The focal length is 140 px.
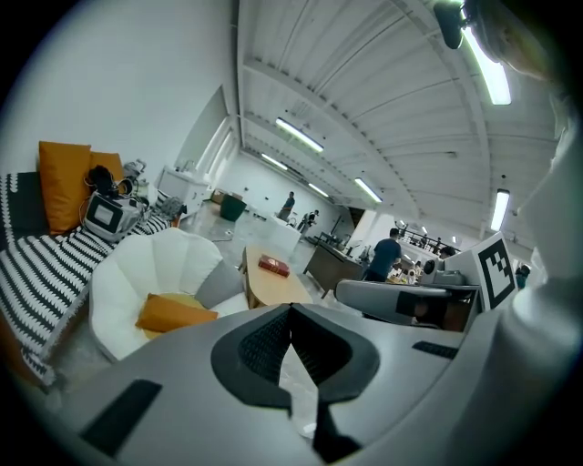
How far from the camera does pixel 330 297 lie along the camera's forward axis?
86.17 inches

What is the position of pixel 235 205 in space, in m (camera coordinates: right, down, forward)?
(-1.436, -0.729, 3.382)

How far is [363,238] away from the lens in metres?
4.901

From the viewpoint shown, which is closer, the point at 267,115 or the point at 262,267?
the point at 262,267

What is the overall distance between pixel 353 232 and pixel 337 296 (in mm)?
5401

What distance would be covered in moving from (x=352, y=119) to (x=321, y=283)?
9.466 ft

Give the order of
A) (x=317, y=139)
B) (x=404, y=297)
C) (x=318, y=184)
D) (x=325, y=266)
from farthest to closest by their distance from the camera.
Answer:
(x=318, y=184) > (x=317, y=139) > (x=325, y=266) > (x=404, y=297)

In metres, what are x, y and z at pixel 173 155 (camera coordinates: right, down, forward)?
(-1.677, -1.120, 1.450)

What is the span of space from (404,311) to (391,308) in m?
0.011

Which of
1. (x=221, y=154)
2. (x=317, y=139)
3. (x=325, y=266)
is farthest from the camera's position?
(x=221, y=154)

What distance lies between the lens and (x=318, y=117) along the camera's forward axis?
2.211m

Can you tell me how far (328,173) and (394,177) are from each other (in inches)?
93.59

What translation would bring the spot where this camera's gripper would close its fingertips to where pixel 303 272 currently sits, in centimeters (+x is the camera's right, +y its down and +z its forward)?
(25.0, 74.3, 259.8)

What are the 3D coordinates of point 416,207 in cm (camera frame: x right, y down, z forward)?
(354.5, -71.7, 305.3)

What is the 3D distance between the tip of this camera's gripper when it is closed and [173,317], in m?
0.705

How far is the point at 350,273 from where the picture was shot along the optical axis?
6.672 ft

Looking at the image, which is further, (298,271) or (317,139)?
(317,139)

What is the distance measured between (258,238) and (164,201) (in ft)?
7.936

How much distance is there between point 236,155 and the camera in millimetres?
4688

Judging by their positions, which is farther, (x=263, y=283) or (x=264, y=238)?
(x=264, y=238)

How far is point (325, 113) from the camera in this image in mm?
1758

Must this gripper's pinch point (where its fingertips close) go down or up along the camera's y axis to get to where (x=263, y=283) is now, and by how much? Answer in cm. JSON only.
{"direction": "down", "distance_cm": 29.8}

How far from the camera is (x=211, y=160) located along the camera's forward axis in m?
3.296

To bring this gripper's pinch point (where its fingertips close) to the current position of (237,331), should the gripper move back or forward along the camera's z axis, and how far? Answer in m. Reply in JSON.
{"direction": "back", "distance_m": 0.048}

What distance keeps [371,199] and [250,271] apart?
5125 millimetres

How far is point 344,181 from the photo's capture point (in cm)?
420.3

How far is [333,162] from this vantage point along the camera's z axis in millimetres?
3702
